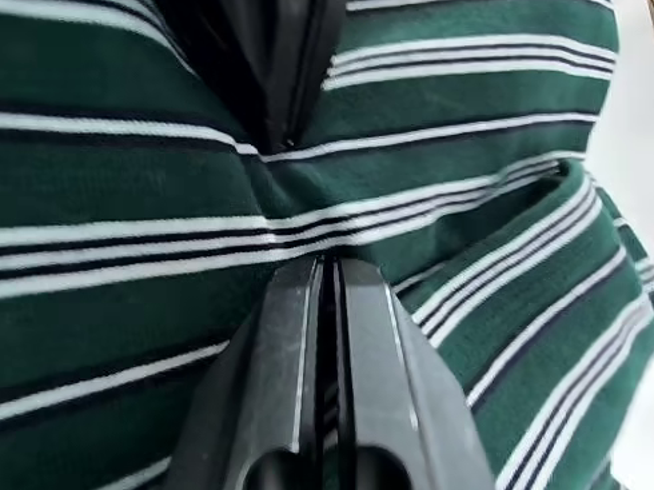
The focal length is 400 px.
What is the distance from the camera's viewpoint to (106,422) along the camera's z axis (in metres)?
0.071

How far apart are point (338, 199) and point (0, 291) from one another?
0.066 metres

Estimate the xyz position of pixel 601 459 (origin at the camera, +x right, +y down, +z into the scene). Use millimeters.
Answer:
(78, 61, 114)

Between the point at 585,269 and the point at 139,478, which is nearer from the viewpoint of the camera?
the point at 139,478

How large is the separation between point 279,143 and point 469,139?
0.195ft

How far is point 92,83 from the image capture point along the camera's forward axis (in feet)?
0.241

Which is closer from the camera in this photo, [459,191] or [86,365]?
[86,365]

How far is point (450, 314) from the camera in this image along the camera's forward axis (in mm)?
109

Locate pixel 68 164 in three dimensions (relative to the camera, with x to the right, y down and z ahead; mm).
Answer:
(-44, -14, 71)

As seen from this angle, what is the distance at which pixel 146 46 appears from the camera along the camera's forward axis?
3.21 inches

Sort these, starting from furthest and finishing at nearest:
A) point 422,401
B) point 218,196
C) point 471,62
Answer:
point 471,62
point 218,196
point 422,401

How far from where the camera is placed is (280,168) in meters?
0.096

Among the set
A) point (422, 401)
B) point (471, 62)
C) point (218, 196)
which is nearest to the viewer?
point (422, 401)

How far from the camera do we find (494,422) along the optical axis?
0.104 m

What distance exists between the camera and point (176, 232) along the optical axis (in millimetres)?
80

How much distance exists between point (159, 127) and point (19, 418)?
0.054m

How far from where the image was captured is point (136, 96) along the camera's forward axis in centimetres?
7.6

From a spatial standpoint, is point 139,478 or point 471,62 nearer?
point 139,478

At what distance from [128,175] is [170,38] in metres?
0.034

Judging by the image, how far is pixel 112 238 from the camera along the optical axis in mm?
74

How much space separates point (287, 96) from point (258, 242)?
3.4cm

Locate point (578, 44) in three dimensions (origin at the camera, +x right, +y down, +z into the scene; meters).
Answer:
(0.087, -0.069, 0.137)

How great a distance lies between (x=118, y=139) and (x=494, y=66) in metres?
0.107
